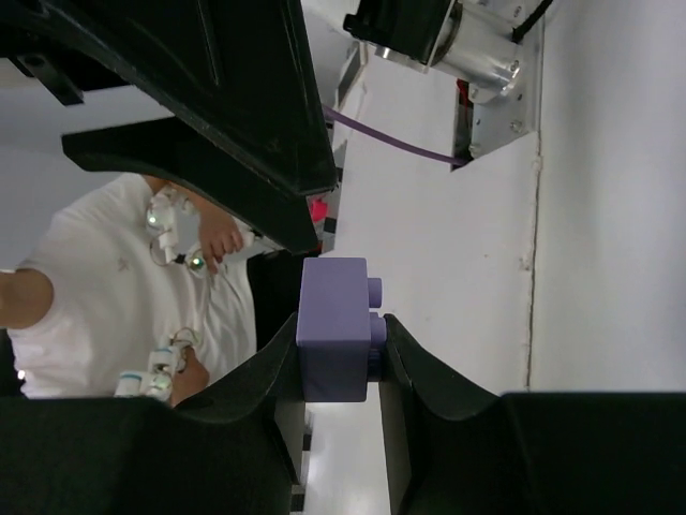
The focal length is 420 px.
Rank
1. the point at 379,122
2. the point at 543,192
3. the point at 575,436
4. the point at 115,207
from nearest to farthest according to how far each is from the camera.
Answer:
the point at 575,436 → the point at 543,192 → the point at 379,122 → the point at 115,207

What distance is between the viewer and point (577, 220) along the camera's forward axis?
326mm

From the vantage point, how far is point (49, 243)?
903 mm

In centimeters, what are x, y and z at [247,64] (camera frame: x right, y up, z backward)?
(-2.6, 5.0, -10.7)

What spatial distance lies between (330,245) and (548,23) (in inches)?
21.28

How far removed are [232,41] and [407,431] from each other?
0.101 m

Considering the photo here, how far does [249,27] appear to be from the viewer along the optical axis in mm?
108

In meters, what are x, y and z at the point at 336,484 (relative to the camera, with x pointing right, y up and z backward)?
(-0.023, -0.341, -0.646)

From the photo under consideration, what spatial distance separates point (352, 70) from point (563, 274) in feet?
2.393

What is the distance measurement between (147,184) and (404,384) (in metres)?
1.067

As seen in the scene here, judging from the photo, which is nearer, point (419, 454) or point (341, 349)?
point (419, 454)

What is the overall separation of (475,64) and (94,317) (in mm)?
894

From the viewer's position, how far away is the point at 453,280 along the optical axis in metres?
0.453

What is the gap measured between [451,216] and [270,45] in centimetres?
39.3

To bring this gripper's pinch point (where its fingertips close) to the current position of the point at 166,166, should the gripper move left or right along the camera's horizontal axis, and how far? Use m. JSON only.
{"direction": "left", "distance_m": 0.079}

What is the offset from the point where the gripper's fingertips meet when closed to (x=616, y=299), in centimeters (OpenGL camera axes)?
(18.4, -0.4, -13.6)

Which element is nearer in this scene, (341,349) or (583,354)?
(341,349)

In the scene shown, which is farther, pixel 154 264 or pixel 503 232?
pixel 154 264

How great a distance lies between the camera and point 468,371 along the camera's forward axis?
1.333 ft

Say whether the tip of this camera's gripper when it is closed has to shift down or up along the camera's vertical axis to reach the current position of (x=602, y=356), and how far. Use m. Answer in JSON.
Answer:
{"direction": "down", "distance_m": 0.043}

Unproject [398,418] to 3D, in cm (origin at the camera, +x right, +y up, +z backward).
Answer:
(1.0, -3.2, -8.7)

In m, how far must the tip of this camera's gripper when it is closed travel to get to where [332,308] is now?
0.037

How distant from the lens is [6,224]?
185.7cm

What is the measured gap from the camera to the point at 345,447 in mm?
638

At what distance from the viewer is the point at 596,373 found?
290 millimetres

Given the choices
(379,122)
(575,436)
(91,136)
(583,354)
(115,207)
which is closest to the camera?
(575,436)

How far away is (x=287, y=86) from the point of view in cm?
10.8
